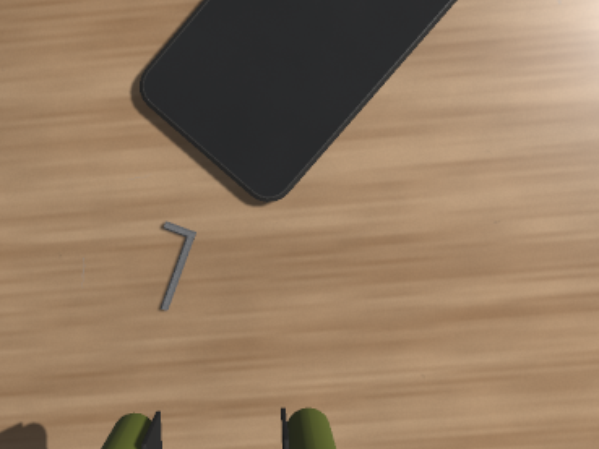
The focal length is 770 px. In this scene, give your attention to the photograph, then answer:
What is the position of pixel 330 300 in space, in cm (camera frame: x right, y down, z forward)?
(1.1, 2.9, 29.2)

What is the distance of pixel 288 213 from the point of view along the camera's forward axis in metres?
0.290

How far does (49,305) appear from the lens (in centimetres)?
28.9

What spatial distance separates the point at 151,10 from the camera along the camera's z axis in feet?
0.931

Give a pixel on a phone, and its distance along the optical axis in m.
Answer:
(330, 2), 0.278 m

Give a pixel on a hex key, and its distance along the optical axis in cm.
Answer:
(180, 261), 28.7 cm

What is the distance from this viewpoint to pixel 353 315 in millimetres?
293

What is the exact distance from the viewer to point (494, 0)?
28.8 cm

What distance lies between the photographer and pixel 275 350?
293 mm

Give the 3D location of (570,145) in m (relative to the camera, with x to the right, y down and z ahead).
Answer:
(0.099, -0.029, 0.292)

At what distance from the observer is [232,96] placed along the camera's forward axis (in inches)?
10.96

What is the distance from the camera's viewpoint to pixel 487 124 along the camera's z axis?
0.952 feet

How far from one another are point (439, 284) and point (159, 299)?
10.5cm
